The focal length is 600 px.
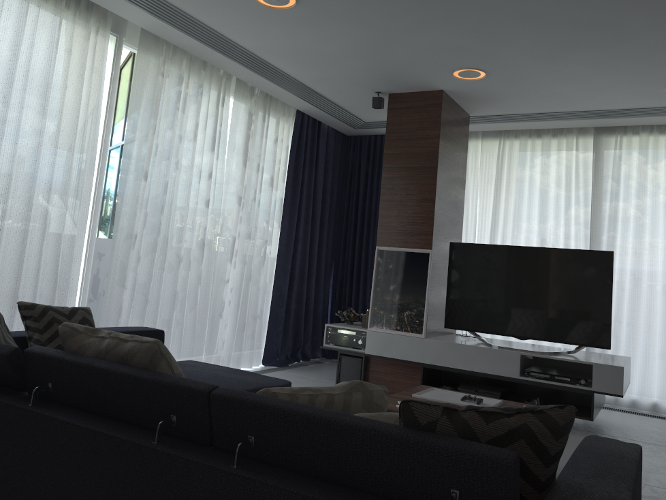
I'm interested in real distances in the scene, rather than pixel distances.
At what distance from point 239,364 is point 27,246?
2320 mm

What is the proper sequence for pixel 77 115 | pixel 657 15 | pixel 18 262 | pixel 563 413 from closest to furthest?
1. pixel 563 413
2. pixel 657 15
3. pixel 18 262
4. pixel 77 115

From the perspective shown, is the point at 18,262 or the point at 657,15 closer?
the point at 657,15

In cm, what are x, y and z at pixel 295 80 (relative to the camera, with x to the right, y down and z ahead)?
(-32, -145, 504)

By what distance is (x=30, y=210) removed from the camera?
3.62 meters

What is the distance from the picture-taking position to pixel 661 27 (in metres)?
3.44

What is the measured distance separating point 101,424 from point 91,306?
8.86ft

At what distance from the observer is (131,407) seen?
6.05 feet

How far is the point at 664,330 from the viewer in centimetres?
537

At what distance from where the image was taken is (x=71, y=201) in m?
3.93

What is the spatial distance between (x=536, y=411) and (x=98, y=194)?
354cm

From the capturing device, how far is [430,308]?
492 cm

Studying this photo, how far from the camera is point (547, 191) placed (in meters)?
5.94

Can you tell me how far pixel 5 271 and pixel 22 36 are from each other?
1403 millimetres

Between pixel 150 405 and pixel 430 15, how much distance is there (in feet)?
9.19

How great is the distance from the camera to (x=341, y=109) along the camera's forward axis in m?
5.84

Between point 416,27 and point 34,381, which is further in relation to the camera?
point 416,27

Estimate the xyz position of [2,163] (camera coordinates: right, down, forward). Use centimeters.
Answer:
(-195, -51, 351)

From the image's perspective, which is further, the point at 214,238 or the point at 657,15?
the point at 214,238

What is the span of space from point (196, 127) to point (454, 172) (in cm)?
227

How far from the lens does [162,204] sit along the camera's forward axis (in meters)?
4.50

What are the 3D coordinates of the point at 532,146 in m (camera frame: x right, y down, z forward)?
(2.02, -1.05, 6.03)

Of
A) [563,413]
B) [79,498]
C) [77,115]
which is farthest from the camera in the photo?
[77,115]
